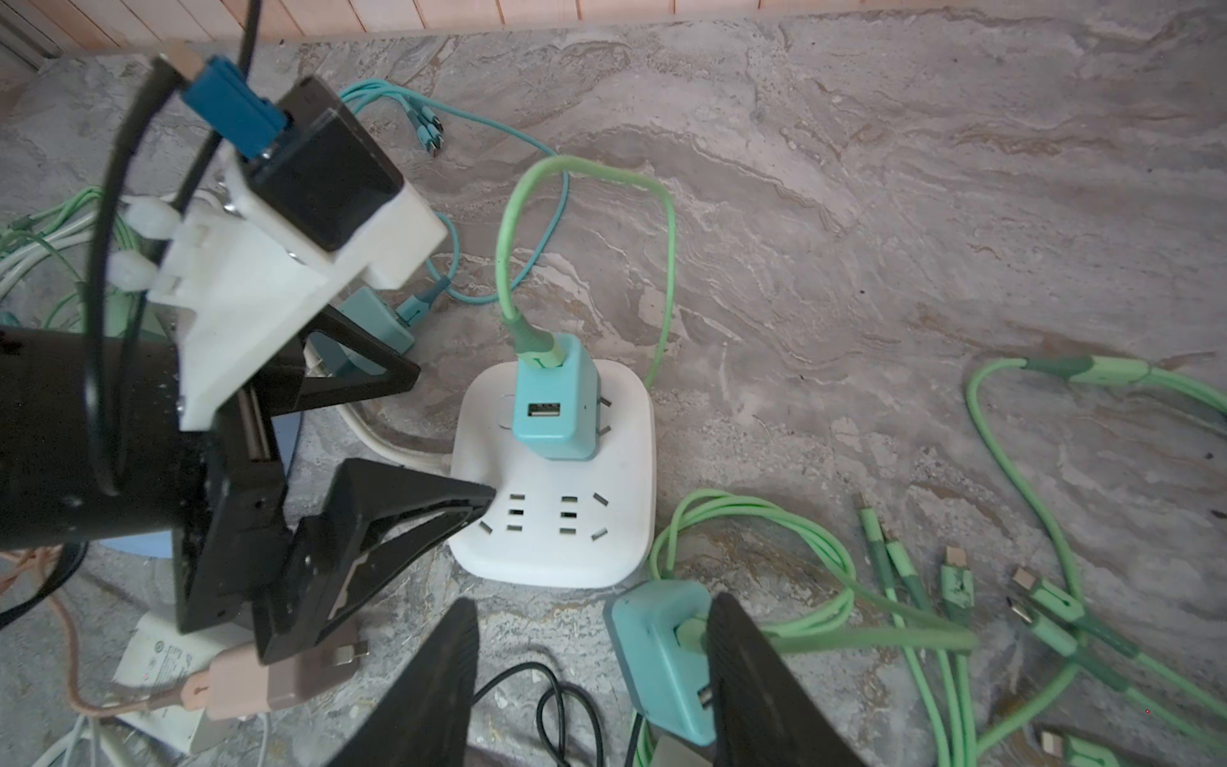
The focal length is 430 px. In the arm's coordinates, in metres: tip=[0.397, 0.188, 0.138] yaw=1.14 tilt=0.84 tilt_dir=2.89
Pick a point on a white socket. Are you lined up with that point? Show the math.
White socket: pixel (563, 532)
Where the gripper would land if lowered straight down: (623, 583)
Gap right in the image ~ -0.026 m
Gap up in the image ~ 0.019 m
Image right, in the arm's axes = (cos(yaw), sin(yaw)) = (cos(1.14), sin(1.14)) = (0.418, 0.909)
Image up, in the arm's axes = (-sin(yaw), cos(yaw)) = (-0.909, 0.418)
Move = gap right * image right + gap up * image up = -0.026 * (0.418, 0.909) + 0.019 * (-0.909, 0.418) = (-0.028, -0.016) m
Goal = tip + move = (0.397, 0.188) + (-0.028, -0.016) = (0.369, 0.172) m
Distance to move = sqrt((-0.028)**2 + (-0.016)**2) = 0.032 m
Lined up (within 0.02 m)? 0.032 >= 0.02, so no
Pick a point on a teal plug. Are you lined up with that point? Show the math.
Teal plug: pixel (547, 411)
Where the gripper would land if lowered straight down: (623, 583)
Gap right in the image ~ -0.022 m
Gap up in the image ~ 0.058 m
Image right, in the arm's axes = (cos(yaw), sin(yaw)) = (cos(1.14), sin(1.14)) = (0.418, 0.909)
Image up, in the arm's axes = (-sin(yaw), cos(yaw)) = (-0.909, 0.418)
Move = gap right * image right + gap up * image up = -0.022 * (0.418, 0.909) + 0.058 * (-0.909, 0.418) = (-0.062, 0.004) m
Goal = tip + move = (0.397, 0.188) + (-0.062, 0.004) = (0.335, 0.192) m
Distance to move = sqrt((-0.062)**2 + 0.004**2) = 0.062 m
Lined up (within 0.02 m)? 0.062 >= 0.02, so no
